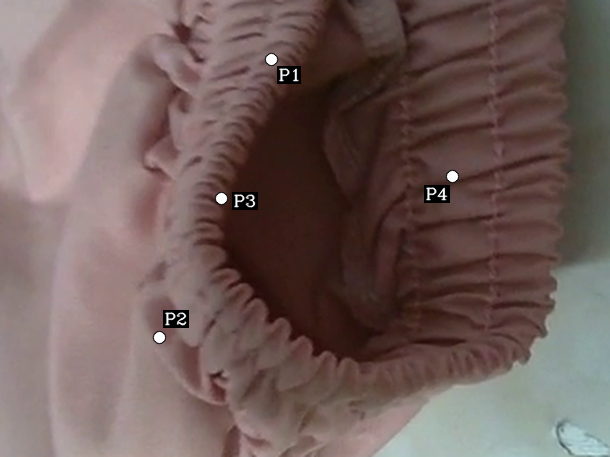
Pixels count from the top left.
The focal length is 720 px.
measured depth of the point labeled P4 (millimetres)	109
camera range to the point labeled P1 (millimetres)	110
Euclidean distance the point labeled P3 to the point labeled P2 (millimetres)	25
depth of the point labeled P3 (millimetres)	105
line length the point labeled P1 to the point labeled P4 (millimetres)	33
